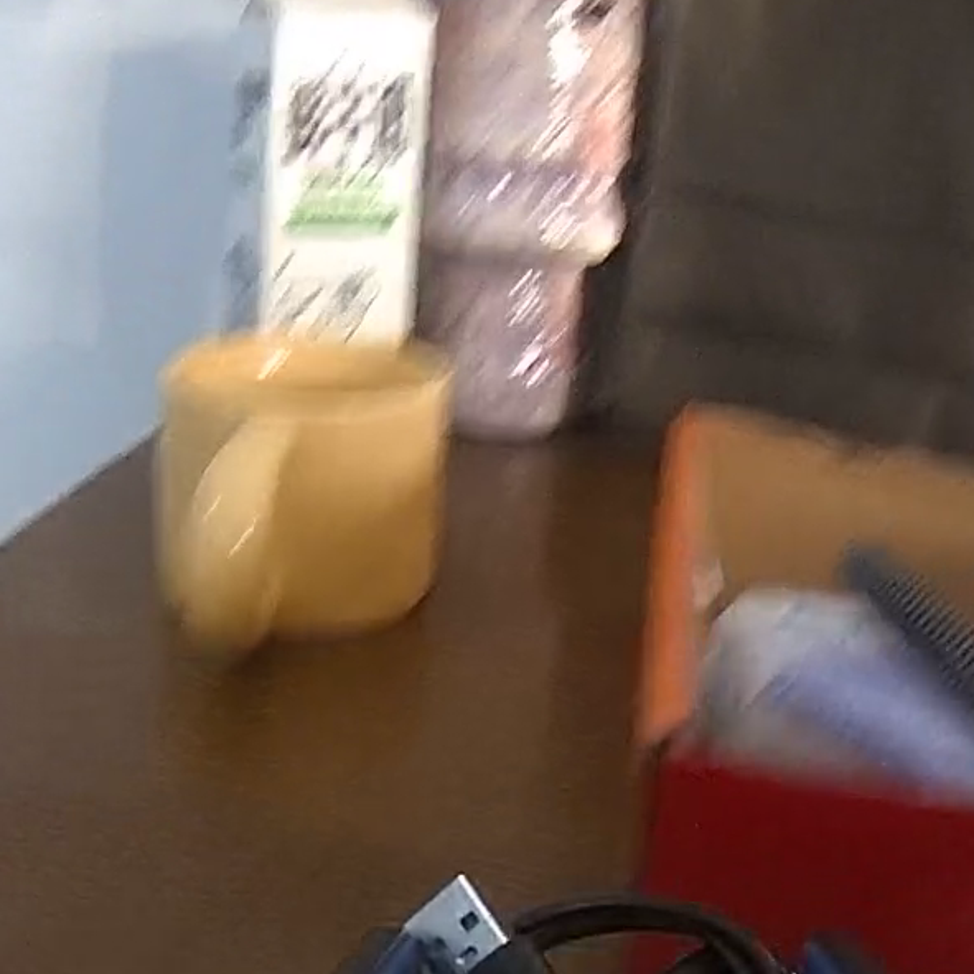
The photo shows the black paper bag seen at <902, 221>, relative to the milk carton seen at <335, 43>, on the right.
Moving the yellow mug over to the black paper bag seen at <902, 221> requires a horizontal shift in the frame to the right.
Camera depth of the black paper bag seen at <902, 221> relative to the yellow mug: farther.
